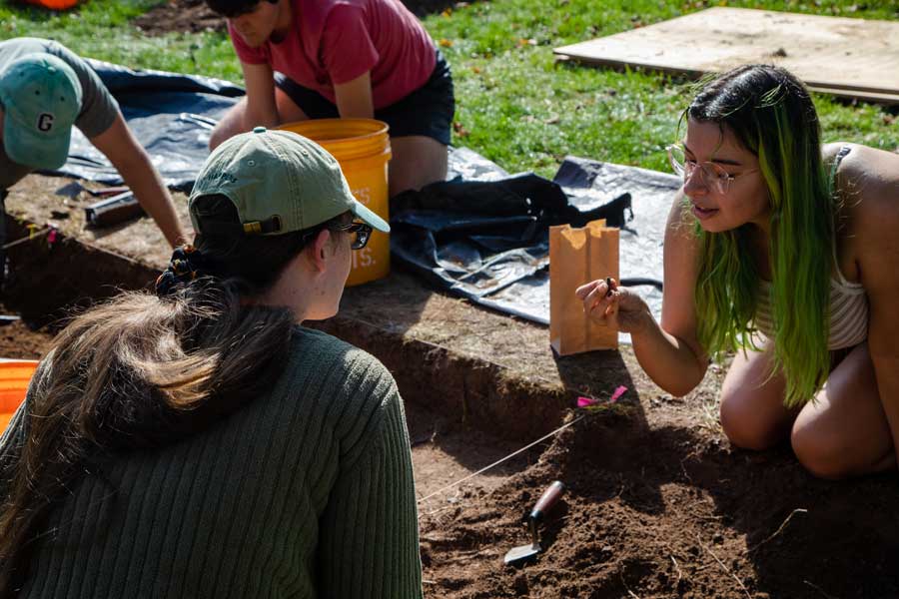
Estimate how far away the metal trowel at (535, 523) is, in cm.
293.9
